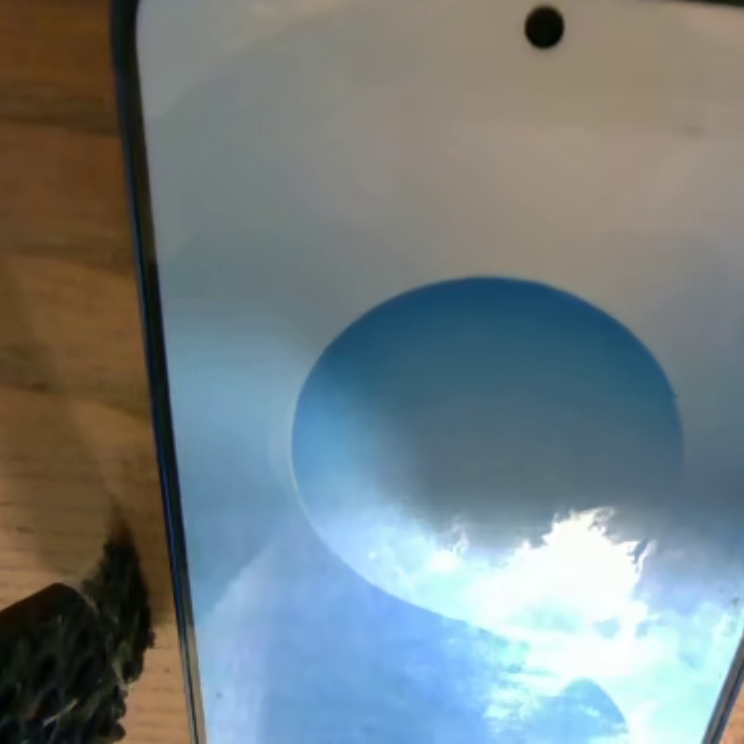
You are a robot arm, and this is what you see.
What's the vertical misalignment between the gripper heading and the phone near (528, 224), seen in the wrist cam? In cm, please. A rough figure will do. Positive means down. -6
